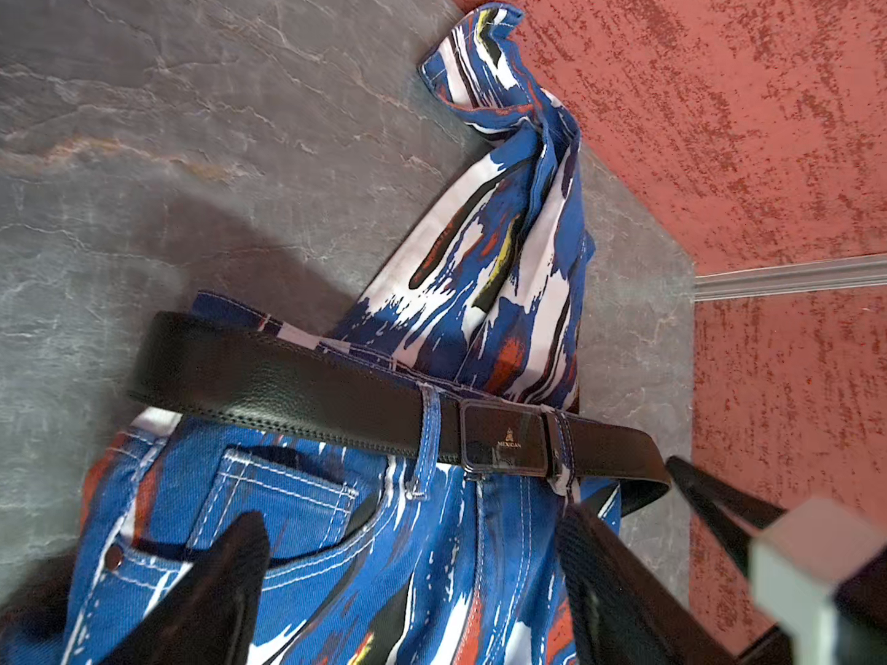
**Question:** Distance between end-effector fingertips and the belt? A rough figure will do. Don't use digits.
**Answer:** eleven centimetres

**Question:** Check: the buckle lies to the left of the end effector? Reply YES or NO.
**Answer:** NO

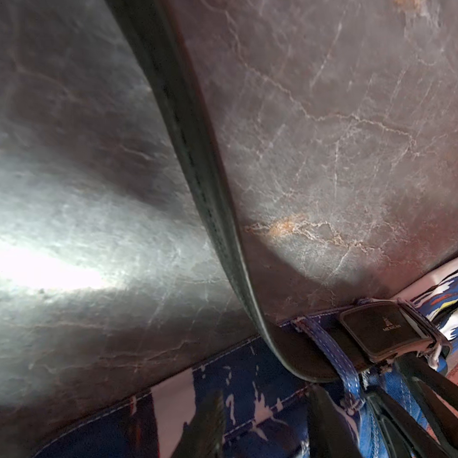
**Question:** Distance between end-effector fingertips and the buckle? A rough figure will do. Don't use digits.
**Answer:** fourteen centimetres

